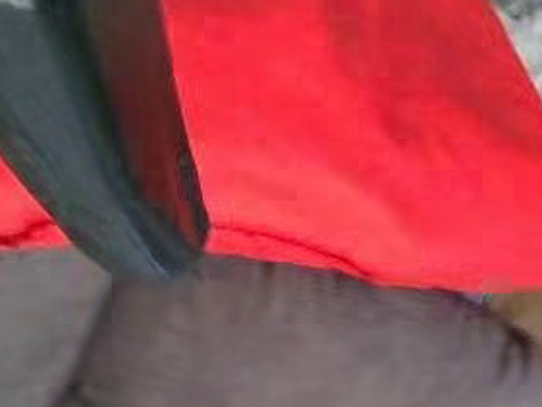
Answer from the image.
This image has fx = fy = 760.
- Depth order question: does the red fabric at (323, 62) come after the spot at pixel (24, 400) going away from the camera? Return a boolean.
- False
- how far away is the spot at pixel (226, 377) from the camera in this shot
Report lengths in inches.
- Approximately 15.1 inches.
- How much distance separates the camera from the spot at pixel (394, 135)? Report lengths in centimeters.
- Approximately 35.9 centimeters.
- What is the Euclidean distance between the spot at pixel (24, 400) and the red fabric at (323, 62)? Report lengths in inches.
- Approximately 10.5 inches.
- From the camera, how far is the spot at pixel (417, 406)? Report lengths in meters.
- Approximately 0.390 meters.
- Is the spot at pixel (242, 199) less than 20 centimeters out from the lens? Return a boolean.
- False
